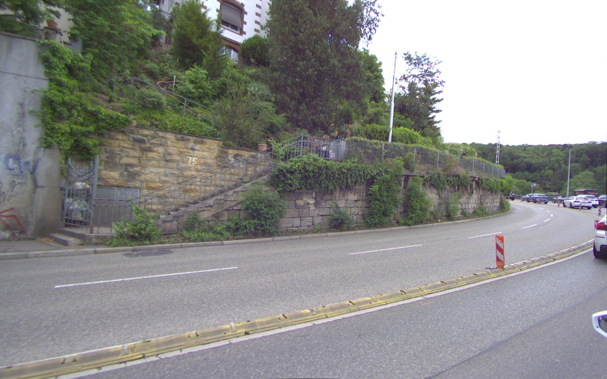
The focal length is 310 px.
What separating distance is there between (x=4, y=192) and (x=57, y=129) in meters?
2.04

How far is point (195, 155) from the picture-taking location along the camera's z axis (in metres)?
11.6

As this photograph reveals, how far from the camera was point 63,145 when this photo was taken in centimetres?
898

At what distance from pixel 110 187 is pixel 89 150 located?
1.26 metres

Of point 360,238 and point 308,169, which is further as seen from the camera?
point 308,169

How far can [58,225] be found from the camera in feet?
29.5

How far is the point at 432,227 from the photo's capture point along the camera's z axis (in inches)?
561

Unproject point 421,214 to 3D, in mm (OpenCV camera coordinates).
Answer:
(5828, 1082, 15645)

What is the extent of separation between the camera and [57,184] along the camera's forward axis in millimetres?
9041

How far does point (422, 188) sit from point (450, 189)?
4.37 meters

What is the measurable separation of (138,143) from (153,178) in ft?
4.04

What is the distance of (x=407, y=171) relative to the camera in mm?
15083

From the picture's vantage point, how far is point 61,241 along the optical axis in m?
8.10

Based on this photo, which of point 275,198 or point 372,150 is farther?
point 372,150

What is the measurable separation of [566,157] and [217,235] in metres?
75.5

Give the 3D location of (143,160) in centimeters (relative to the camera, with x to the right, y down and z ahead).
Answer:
(-562, -105, 1077)

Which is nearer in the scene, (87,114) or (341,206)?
(87,114)

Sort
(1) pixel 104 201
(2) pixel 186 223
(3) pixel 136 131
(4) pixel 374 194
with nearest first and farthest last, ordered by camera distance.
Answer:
1. (2) pixel 186 223
2. (1) pixel 104 201
3. (3) pixel 136 131
4. (4) pixel 374 194

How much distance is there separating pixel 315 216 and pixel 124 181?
22.1 ft

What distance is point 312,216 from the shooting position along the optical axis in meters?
11.9

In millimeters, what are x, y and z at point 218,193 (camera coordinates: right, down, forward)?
(-2784, 44, 9951)

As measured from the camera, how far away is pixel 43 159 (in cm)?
860

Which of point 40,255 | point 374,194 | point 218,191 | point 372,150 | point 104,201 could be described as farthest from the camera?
point 372,150
